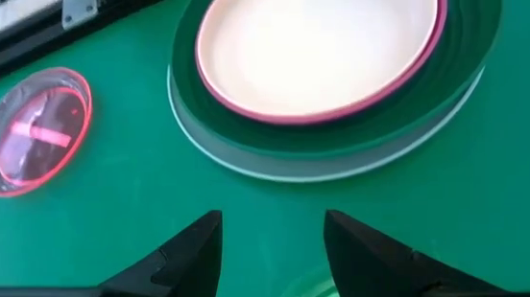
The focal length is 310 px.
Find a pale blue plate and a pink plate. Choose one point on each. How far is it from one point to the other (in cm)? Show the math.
Pale blue plate: at (214, 145), depth ≈ 24.4 cm
Pink plate: at (223, 91), depth ≈ 23.6 cm
Offset in the image plane ≈ 4.1 cm
Depth offset = 24.4 − 23.6 = 0.8 cm
Distance = √(offset in the image plane² + depth offset²) = √(4.1² + 0.8²) = 4.2 cm
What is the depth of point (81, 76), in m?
0.337
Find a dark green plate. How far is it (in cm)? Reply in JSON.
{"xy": [462, 59], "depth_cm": 19.7}
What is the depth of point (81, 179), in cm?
29.9
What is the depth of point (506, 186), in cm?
18.9
